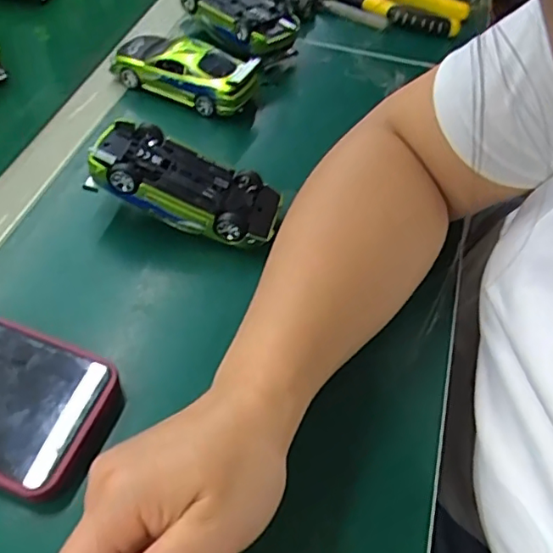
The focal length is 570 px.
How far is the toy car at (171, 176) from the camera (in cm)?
39.1
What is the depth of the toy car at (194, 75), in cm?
49.1
